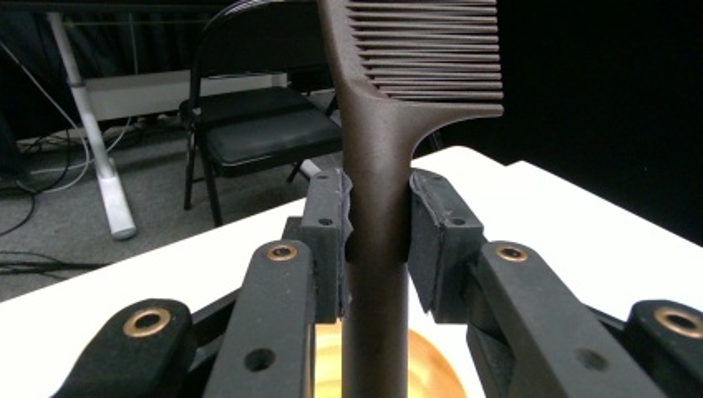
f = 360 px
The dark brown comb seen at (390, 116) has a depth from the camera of 3.9 inches.
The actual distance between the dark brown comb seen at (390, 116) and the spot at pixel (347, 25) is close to 1.2 inches.
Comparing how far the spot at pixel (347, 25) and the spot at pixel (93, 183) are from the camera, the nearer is the spot at pixel (347, 25).
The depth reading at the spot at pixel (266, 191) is 56.7 inches.
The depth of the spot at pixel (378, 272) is 3.9 inches.
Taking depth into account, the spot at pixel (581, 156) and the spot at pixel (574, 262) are 29.0 inches apart.
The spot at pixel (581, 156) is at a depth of 37.0 inches.
